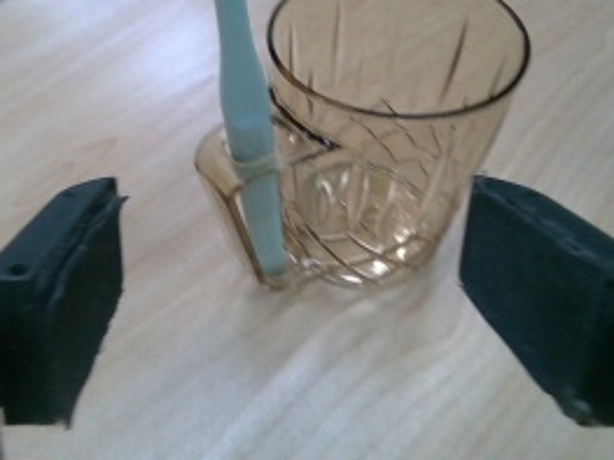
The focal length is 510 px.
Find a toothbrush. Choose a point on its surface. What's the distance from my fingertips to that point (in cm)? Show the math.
Where the fingertips would meet: at (281, 213), depth ≈ 11.4 cm
Toothbrush: at (246, 110), depth ≈ 14.2 cm
Forward = object depth - fingertip depth = 14.2 - 11.4 = 2.8 cm
Right of the fingertips ≈ -0.7 cm
Down from the fingertips ≈ -2.7 cm
Straight-line distance = √(forward² + right² + down²) = √(2.8² + (-0.7)² + (-2.7)²) = 4.0 cm
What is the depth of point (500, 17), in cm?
15.9
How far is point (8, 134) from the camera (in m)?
0.28
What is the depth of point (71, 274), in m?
0.07
